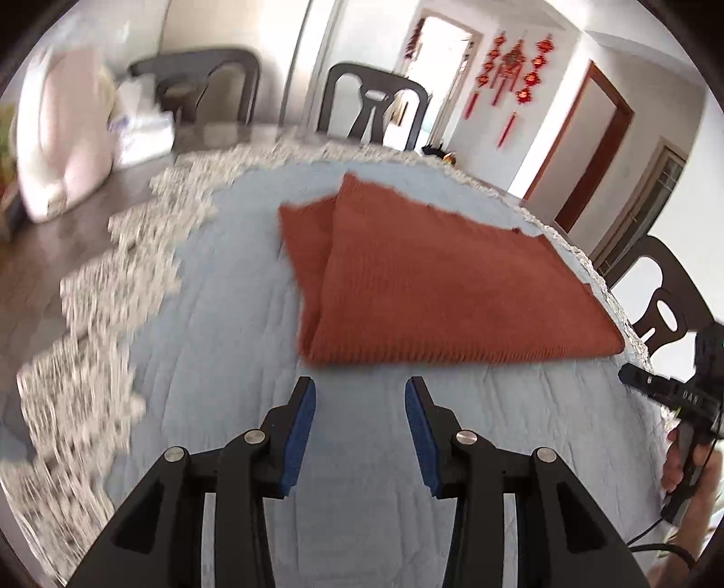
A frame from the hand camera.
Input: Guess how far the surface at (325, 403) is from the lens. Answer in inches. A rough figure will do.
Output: 5 in or so.
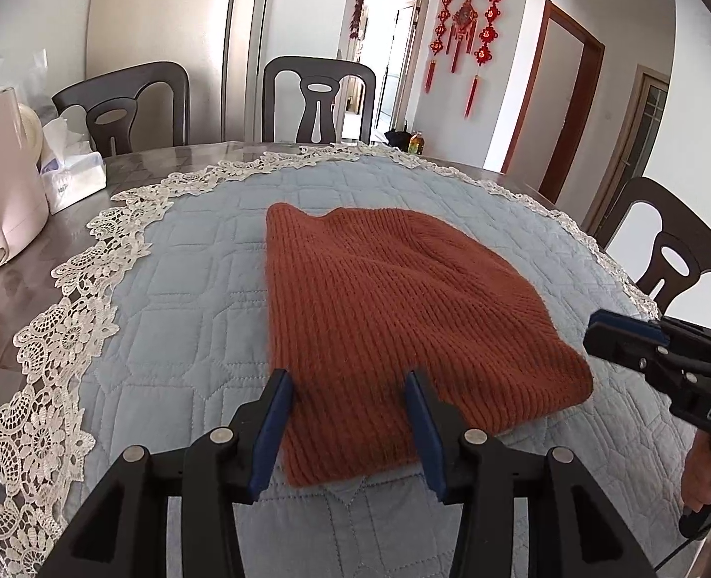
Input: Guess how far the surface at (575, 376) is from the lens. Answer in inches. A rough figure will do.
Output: 5 in or so.
